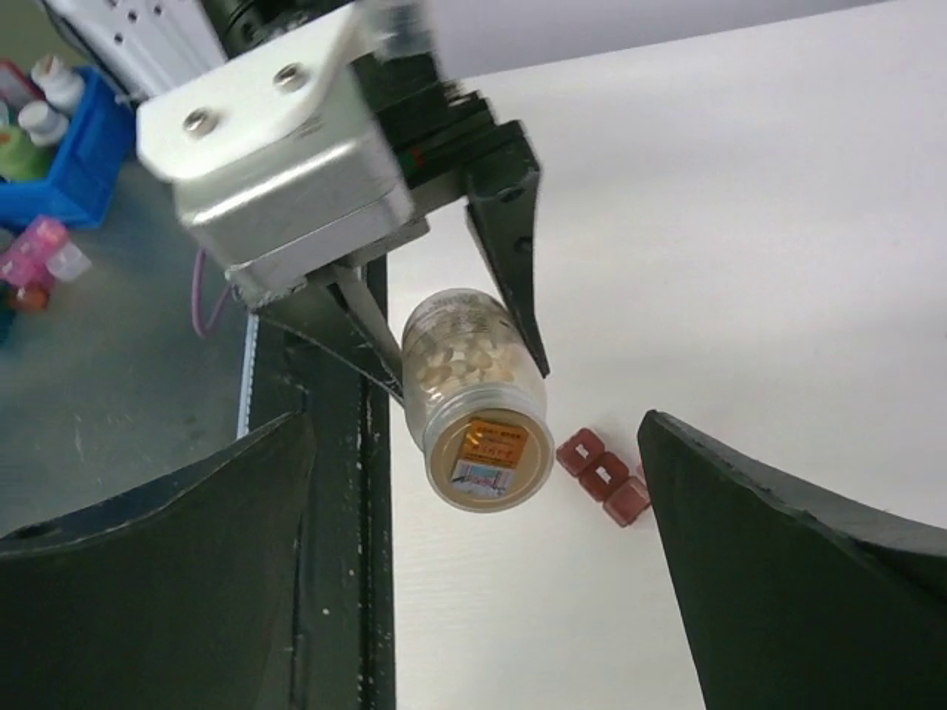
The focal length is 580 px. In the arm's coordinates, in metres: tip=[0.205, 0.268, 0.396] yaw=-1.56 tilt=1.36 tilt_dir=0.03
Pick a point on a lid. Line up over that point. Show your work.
Lid: at (489, 440)
Where the gripper would land: (488, 457)
Offset right in the image: about 0.001 m
Offset up in the image: about 0.004 m
Image right, in the arm's axes = (cos(yaw), sin(yaw)) = (cos(-1.56), sin(-1.56)) = (0.011, -1.000)
Image up, in the arm's axes = (-sin(yaw), cos(yaw)) = (1.000, 0.011)
Move = offset right * image right + offset up * image up = 0.001 * (0.011, -1.000) + 0.004 * (1.000, 0.011) = (0.004, -0.001) m
Target = tip + move = (0.205, 0.268) + (0.004, -0.001) = (0.209, 0.267) m
Distance to move = sqrt(0.004^2 + (-0.001)^2) = 0.004 m
Lined up before moving (within 0.02 m)? 0.004 < 0.02, so yes
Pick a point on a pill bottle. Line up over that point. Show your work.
Pill bottle: at (475, 388)
Where the gripper would land: (488, 457)
Offset right in the image: about -0.003 m
Offset up in the image: about 0.020 m
Image right, in the arm's axes = (cos(yaw), sin(yaw)) = (cos(-1.56), sin(-1.56)) = (0.011, -1.000)
Image up, in the arm's axes = (-sin(yaw), cos(yaw)) = (1.000, 0.011)
Move = offset right * image right + offset up * image up = -0.003 * (0.011, -1.000) + 0.020 * (1.000, 0.011) = (0.020, 0.003) m
Target = tip + move = (0.205, 0.268) + (0.020, 0.003) = (0.225, 0.271) m
Distance to move = sqrt(0.020^2 + 0.003^2) = 0.02022 m
Lined up before moving (within 0.02 m)? 0.02022 >= 0.02, so no
